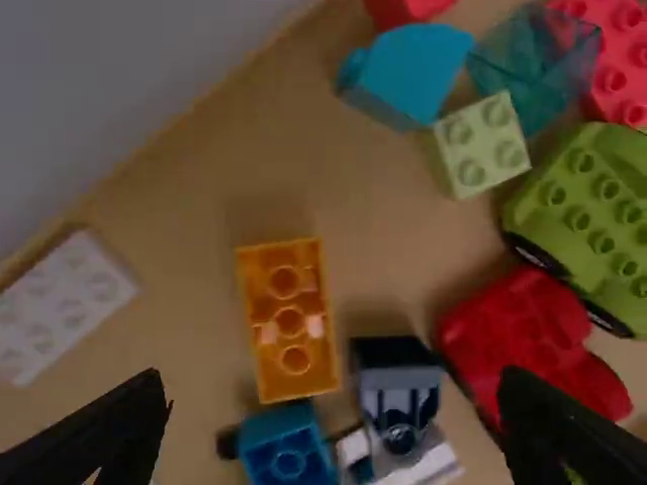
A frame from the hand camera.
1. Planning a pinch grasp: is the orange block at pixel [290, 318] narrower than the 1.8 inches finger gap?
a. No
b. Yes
b. Yes
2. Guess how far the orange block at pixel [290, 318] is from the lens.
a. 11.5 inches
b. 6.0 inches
b. 6.0 inches
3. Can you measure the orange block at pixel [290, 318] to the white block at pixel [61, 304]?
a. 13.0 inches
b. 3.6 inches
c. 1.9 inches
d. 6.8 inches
b. 3.6 inches
